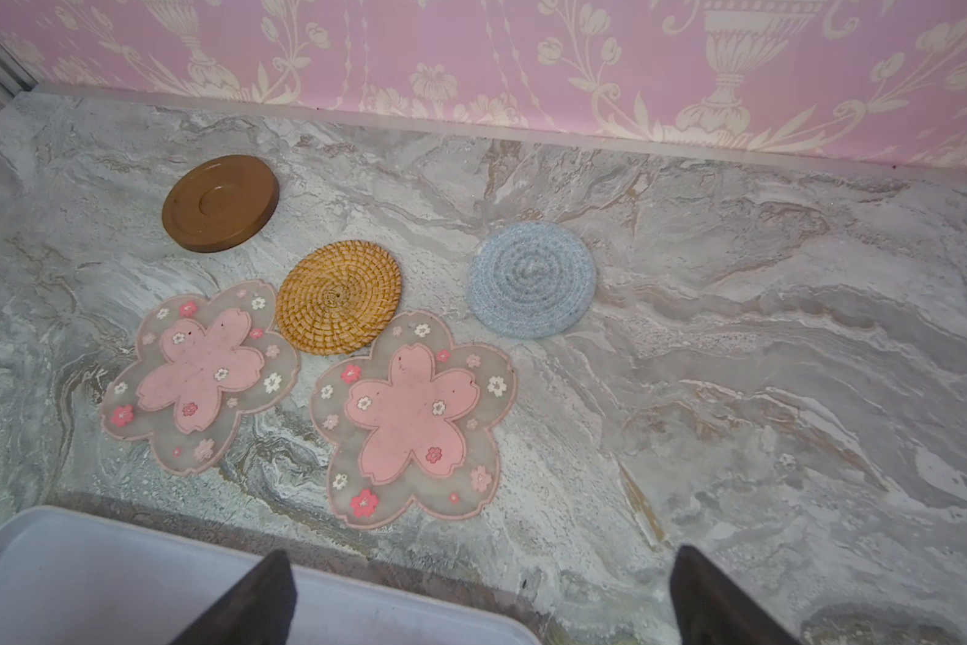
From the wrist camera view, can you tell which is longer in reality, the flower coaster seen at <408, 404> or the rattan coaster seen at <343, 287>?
The flower coaster.
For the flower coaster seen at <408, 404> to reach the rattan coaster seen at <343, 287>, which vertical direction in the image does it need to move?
Up.
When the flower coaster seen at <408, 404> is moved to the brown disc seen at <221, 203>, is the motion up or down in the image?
Up.
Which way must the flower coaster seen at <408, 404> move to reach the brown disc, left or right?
Left.
